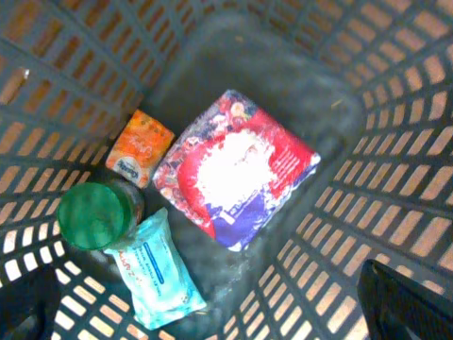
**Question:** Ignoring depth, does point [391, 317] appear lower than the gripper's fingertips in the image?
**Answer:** yes

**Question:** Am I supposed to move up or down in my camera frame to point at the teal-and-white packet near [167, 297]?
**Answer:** down

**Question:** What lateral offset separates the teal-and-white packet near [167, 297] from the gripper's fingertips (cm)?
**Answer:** 4.8 centimeters to the left

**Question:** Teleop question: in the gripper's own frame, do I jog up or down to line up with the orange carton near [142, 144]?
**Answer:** down

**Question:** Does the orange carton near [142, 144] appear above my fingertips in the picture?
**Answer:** yes

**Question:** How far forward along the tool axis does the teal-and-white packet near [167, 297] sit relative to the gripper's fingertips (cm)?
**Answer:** approximately 16.9 centimeters

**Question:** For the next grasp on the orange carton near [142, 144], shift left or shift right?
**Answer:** left

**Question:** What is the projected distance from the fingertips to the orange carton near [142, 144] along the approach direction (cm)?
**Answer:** approximately 25.0 centimeters

